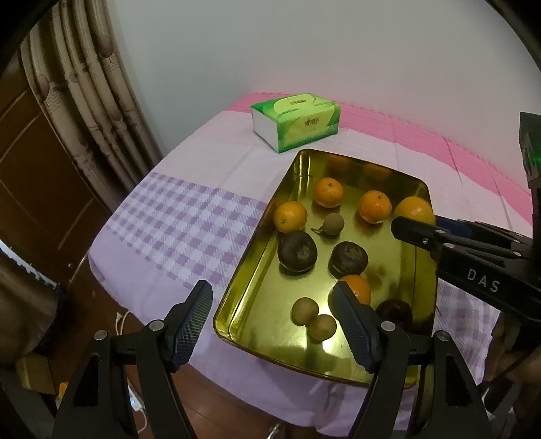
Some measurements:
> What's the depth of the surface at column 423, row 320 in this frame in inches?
The depth of the surface at column 423, row 320 is 5.4 in.
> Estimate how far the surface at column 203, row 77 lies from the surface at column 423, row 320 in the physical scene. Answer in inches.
Straight-line distance, the surface at column 423, row 320 to the surface at column 203, row 77: 31.2 in.
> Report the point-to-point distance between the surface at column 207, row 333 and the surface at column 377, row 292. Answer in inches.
Going straight from the surface at column 207, row 333 to the surface at column 377, row 292 covers 7.0 in.
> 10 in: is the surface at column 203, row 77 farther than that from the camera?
yes
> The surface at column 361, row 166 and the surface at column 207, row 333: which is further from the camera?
In this photo, of the surface at column 361, row 166 and the surface at column 207, row 333, the more distant one is the surface at column 361, row 166.
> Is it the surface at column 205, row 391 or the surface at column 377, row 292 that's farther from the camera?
For the surface at column 205, row 391 versus the surface at column 377, row 292, the deeper object is the surface at column 205, row 391.
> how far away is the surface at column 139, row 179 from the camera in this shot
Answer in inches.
Along the camera's viewing axis, the surface at column 139, row 179 is 37.5 in out.
